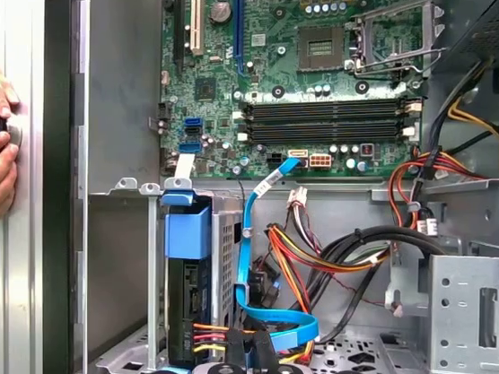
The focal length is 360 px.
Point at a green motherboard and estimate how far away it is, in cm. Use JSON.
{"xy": [266, 95], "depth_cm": 33.9}
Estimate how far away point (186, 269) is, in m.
0.215
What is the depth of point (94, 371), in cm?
22.0
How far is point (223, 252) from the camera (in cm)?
22.9
